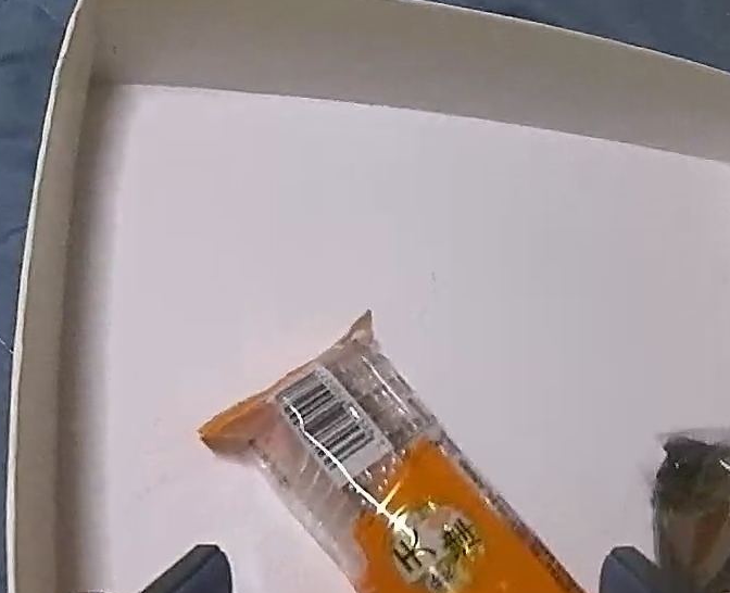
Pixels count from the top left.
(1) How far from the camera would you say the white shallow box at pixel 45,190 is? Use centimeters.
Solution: 20.5
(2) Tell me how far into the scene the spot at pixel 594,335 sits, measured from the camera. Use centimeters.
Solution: 29.1
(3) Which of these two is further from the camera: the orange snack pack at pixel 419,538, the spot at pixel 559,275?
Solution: spot at pixel 559,275
